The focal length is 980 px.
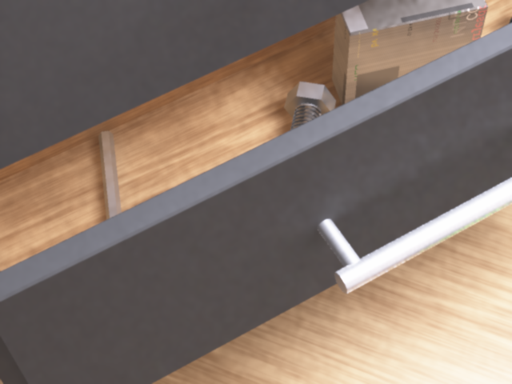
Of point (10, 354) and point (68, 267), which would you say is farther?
point (10, 354)

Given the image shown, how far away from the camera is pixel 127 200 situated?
0.555m

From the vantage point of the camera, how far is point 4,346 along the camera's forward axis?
583 millimetres

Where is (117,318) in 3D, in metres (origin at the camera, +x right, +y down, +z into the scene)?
(-0.060, 0.055, 0.426)

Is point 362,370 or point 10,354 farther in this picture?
point 362,370

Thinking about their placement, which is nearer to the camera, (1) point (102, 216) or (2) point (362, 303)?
(1) point (102, 216)

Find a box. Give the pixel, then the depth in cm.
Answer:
[398, 39], 54.2 cm

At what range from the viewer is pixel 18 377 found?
2.037ft

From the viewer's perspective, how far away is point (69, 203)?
55.5 cm

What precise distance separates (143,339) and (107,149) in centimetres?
14.9

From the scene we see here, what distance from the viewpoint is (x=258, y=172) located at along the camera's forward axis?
39.7 cm

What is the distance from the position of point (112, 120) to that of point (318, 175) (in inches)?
7.55

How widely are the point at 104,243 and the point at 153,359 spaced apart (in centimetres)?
11.4

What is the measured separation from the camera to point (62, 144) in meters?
0.569

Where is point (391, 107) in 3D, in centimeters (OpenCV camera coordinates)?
(5.7, -3.5, 41.3)

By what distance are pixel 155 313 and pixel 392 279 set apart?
1.023 ft

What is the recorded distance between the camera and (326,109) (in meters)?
0.565

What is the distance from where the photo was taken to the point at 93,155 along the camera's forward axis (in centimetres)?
57.3
